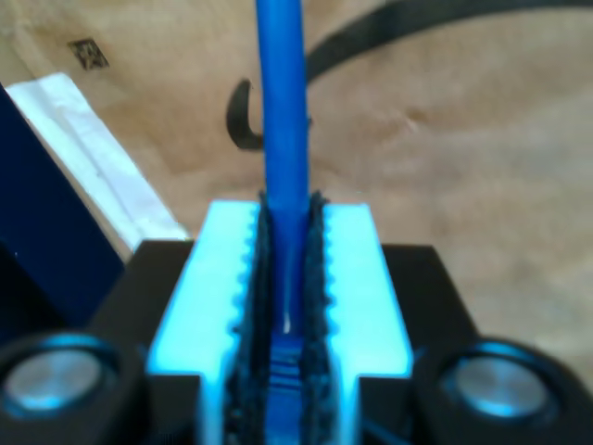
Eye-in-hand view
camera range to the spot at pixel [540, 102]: 13.3 inches
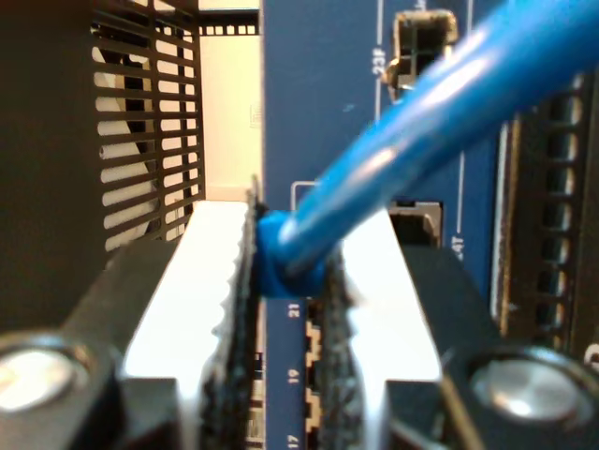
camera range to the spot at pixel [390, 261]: 3.5 inches
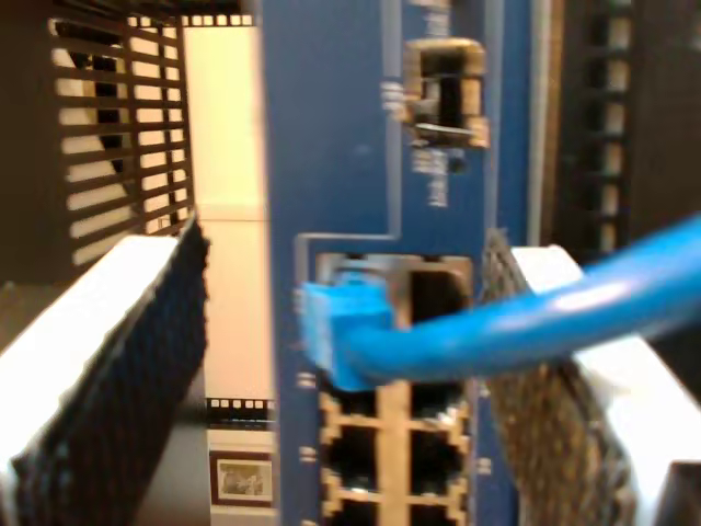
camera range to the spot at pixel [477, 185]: 4.4 inches
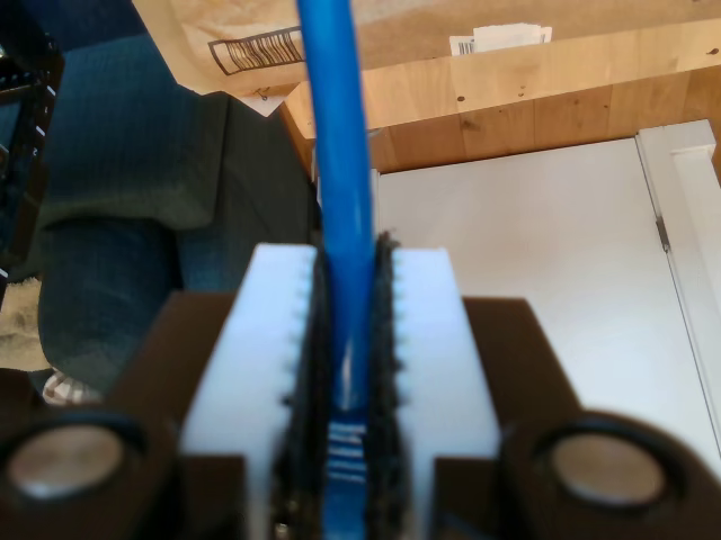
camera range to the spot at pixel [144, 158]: 45.8 inches
